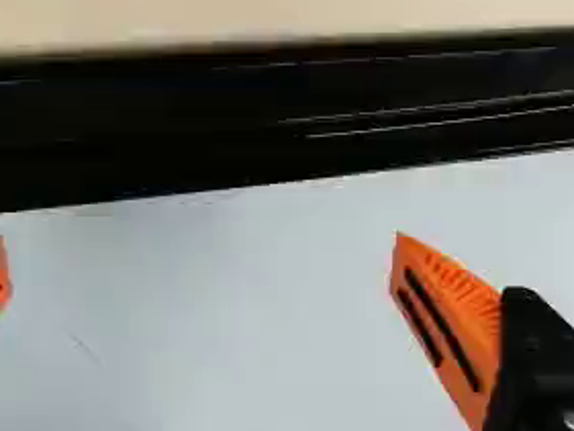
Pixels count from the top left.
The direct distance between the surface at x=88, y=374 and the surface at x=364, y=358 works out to 55cm.
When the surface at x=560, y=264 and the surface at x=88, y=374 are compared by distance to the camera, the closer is the surface at x=88, y=374.
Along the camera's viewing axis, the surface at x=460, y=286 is 16cm out.
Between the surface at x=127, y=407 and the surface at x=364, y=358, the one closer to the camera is the surface at x=127, y=407.
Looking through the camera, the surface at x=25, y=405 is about 86cm away.
